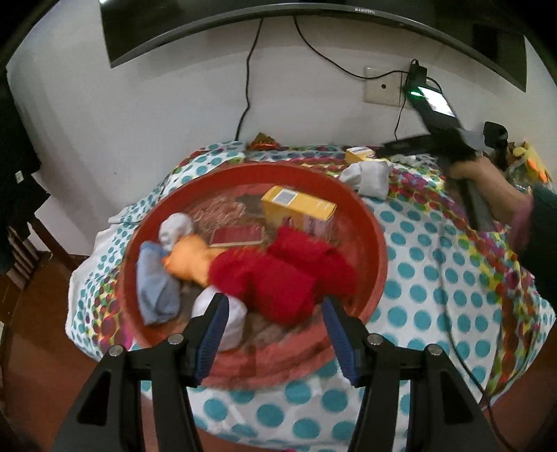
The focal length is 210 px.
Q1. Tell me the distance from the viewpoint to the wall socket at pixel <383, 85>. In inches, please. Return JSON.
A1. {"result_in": 12.7}

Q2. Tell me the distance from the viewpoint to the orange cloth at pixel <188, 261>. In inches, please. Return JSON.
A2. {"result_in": 8.7}

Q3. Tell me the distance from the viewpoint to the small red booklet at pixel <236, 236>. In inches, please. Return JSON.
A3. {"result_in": 9.8}

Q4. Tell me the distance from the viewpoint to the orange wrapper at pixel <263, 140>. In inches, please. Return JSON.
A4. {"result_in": 17.9}

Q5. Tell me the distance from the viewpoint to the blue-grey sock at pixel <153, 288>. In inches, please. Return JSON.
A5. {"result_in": 7.4}

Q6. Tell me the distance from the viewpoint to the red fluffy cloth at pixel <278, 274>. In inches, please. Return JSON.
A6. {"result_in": 7.1}

